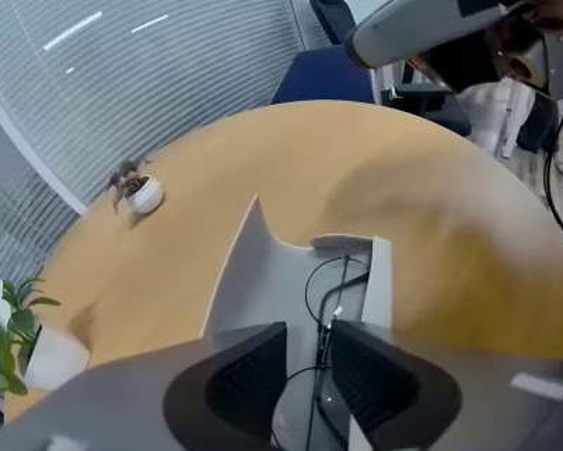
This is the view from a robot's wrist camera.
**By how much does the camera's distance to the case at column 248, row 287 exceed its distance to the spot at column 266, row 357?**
7.0 cm.

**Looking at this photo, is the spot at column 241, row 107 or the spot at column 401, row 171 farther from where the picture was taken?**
The spot at column 241, row 107.

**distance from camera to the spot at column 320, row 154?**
26.8 cm.

